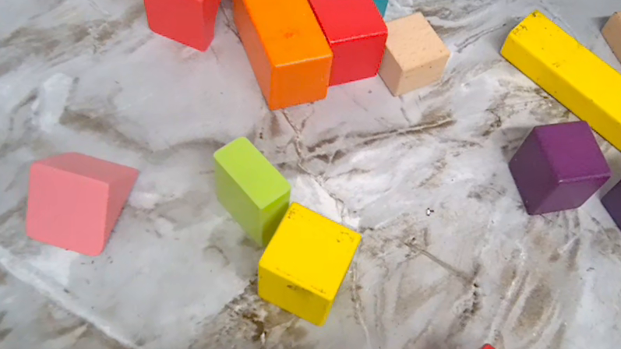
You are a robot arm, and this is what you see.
In the camera's image, would moving the long yellow bar at x=582, y=82 straight to the right head it toward the orange bar at x=281, y=33?
Answer:
no
If the arm adds an item to the right end of the row formed by the long yellow bar at x=582, y=82 and the red cube at x=349, y=33, which one does it go next to, the red cube at x=349, y=33 or the long yellow bar at x=582, y=82?
Answer:
the long yellow bar
Which way do you tap the orange bar at x=281, y=33, right or left in this view, to close the gap between it and the tan cube at x=413, y=52?
Answer:
right
If the wrist turned the camera away from the tan cube at x=413, y=52, would it be turning right or left?
Answer:
left
